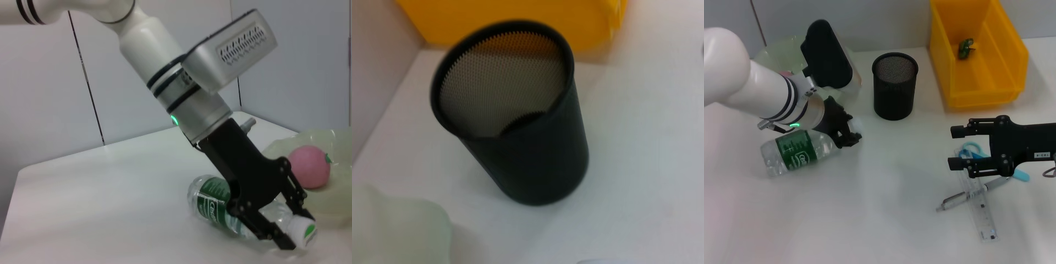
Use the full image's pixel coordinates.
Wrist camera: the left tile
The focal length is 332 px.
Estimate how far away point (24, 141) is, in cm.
80.6
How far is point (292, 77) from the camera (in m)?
0.708
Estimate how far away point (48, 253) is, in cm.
46.8
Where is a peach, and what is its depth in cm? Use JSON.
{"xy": [309, 166], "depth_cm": 48.6}
